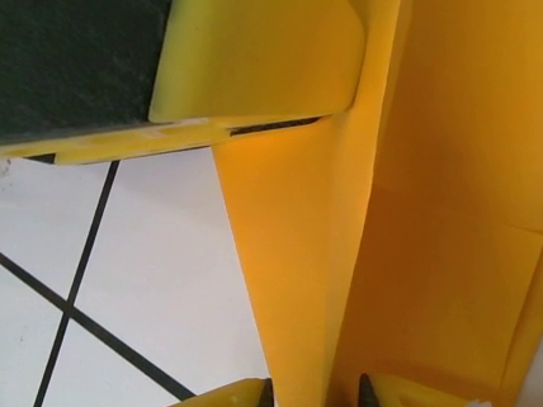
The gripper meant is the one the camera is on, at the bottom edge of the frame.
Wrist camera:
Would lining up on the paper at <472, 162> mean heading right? Yep
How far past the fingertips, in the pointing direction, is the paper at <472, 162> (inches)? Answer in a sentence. In the gripper's forward direction, the gap from the tips to the paper at <472, 162> measures 1.0 inches.
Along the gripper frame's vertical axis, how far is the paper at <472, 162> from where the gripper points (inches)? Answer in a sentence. The TCP, moving up or down in the tool frame to center on the paper at <472, 162>, needs to go 1.5 inches up.
